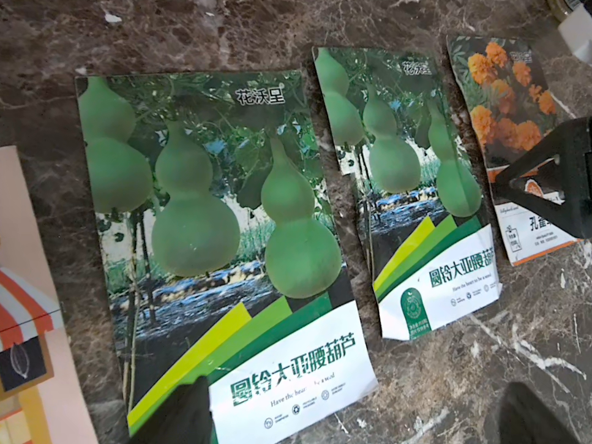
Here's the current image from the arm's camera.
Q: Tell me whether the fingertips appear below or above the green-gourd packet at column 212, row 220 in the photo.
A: The fingertips appear below the green-gourd packet at column 212, row 220 in the photo.
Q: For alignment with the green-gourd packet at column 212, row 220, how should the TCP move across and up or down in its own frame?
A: Go 6.7 centimetres to the left and 2.3 centimetres down.
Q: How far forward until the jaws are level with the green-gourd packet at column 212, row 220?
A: The green-gourd packet at column 212, row 220: 11.0 centimetres.
